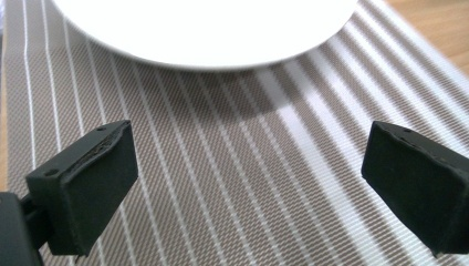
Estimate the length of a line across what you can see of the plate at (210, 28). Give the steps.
True size ≈ 13.4 cm
Opposite edges: (85, 35), (331, 35)
Size in pixels = 331 − 85 = 246 px
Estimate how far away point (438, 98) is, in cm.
16.9
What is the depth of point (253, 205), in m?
0.126
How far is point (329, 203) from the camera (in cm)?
12.9
